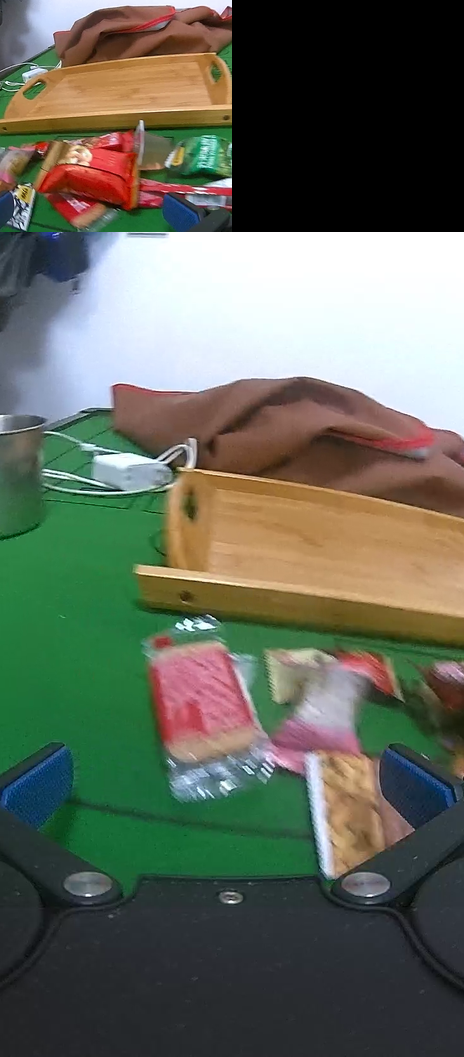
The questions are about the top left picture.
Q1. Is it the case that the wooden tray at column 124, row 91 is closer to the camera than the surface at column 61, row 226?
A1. nope

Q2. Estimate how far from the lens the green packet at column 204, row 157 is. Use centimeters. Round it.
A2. 21 cm

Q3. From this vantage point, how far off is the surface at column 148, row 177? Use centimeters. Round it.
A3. 23 cm

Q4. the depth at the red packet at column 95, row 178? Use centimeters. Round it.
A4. 19 cm

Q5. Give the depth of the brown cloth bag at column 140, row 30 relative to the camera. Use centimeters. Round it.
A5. 50 cm

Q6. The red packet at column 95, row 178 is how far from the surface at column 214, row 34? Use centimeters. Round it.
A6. 54 cm

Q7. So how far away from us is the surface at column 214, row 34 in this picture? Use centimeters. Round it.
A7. 57 cm

